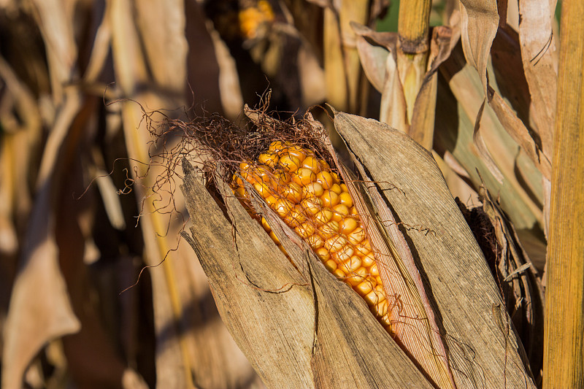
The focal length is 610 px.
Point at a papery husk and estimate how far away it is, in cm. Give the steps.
Location: (442, 255)
Edges: (370, 120), (512, 387)
Apparent span = sqrt((512 - 370)^2 + (387 - 120)^2) = 302 px
Real span ≈ 15.5 cm
Depth = focal length * real span / apparent span = 610 * 15.5 / 302 = 31.3 cm
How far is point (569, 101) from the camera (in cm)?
28.5
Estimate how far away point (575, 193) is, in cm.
28.5
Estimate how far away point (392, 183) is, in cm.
31.7
